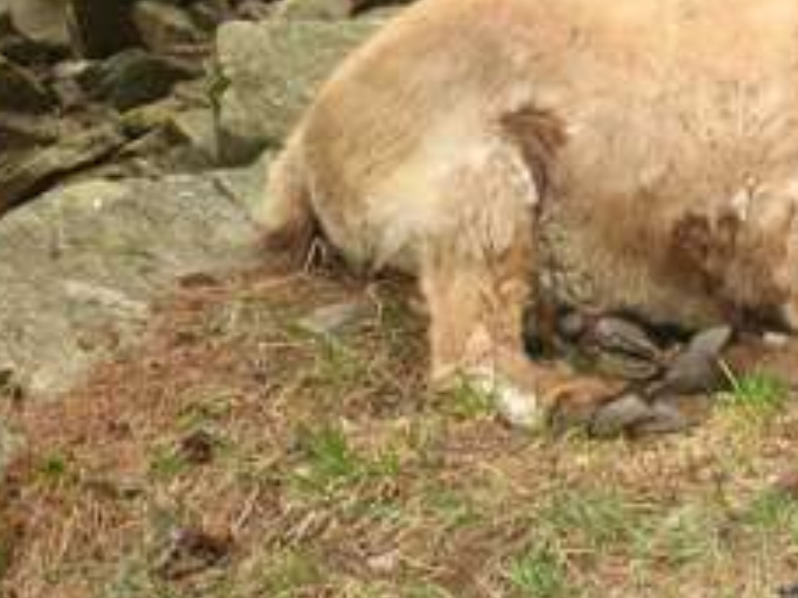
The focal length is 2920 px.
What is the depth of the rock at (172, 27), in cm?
1515.2
